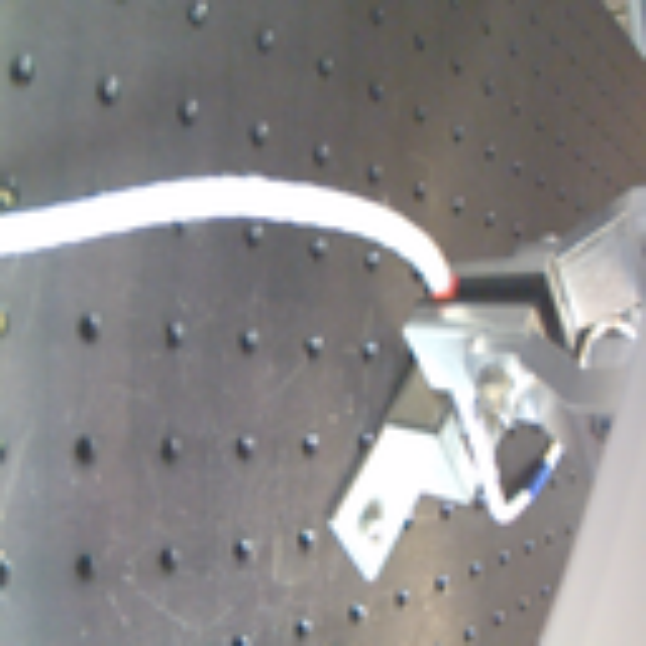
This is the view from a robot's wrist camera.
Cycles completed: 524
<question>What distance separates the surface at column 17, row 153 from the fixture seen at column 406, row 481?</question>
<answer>154 mm.</answer>
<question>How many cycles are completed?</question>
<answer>524 cycles</answer>
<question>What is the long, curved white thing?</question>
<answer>It looks like a thick white cable or tube.</answer>
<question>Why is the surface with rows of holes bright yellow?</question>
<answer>The surface with rows of holes isn't yellow; it is dark grey-brown.</answer>
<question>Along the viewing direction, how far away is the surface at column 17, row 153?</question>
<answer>118 mm.</answer>
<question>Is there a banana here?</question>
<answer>No, there is no banana in view.</answer>
